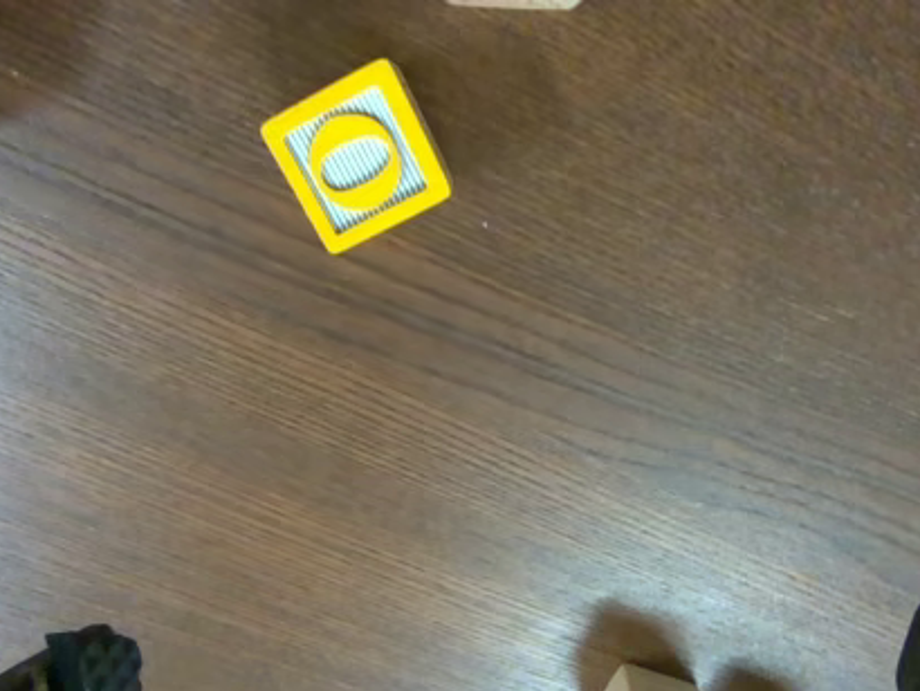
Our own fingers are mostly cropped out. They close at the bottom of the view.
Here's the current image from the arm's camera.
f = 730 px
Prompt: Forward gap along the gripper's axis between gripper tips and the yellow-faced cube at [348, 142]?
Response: 88 millimeters

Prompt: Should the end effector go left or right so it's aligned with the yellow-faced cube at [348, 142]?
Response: Left

